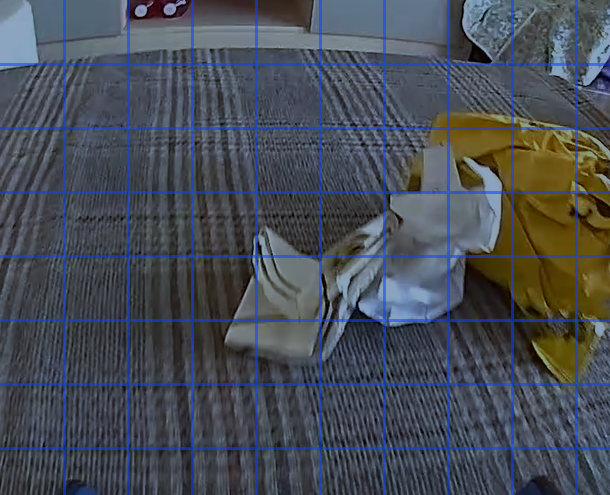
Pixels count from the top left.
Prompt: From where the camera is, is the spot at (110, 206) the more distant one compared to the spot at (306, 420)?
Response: Yes.

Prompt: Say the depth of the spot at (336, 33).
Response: 1470 mm.

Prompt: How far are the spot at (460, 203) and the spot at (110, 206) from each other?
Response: 181 mm.

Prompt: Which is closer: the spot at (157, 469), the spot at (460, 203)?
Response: The spot at (157, 469).

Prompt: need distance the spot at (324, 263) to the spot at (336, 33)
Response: 1391 mm.

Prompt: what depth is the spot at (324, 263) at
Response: 223 mm.

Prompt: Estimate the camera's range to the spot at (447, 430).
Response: 200 mm.

